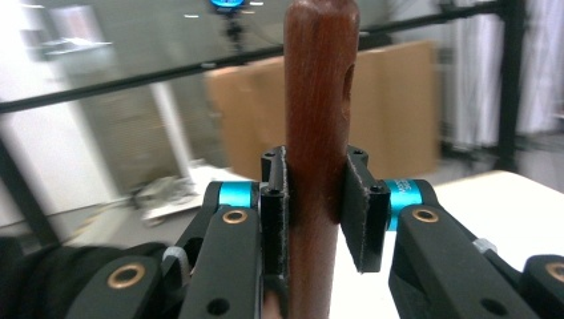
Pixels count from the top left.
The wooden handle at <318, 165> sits 0.09 m from the camera.
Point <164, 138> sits 2.82 m from the camera.
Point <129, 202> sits 2.70 m from the camera.
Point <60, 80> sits 2.58 m from the camera.
